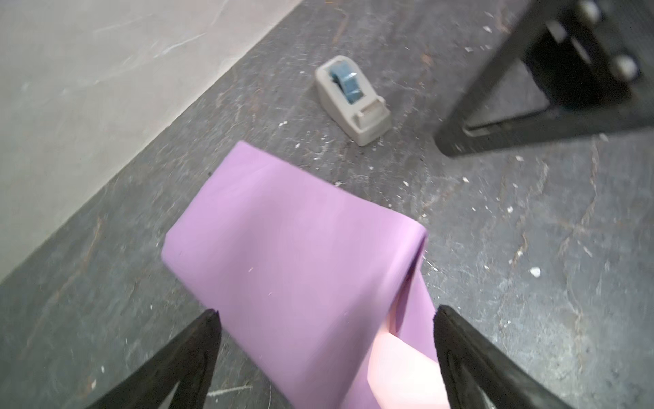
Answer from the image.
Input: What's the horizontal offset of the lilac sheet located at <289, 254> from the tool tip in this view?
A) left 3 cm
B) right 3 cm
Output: A) left 3 cm
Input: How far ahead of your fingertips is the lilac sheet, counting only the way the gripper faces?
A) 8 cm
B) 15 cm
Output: A) 8 cm
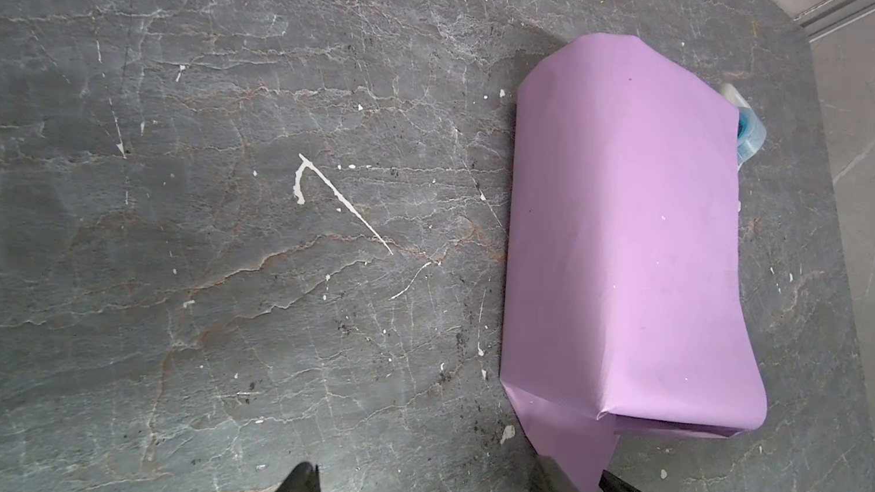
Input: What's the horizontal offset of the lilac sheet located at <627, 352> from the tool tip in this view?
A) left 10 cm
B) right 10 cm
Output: B) right 10 cm
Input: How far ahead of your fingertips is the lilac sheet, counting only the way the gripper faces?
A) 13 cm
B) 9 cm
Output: B) 9 cm
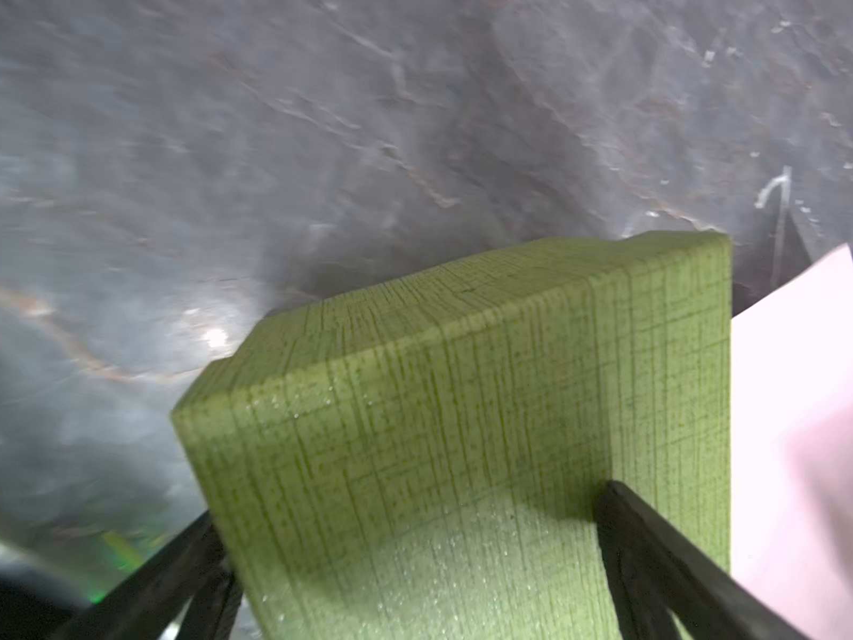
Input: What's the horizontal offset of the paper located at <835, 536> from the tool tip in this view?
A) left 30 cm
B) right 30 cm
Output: B) right 30 cm
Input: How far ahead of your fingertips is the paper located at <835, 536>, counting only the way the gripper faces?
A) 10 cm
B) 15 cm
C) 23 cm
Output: A) 10 cm
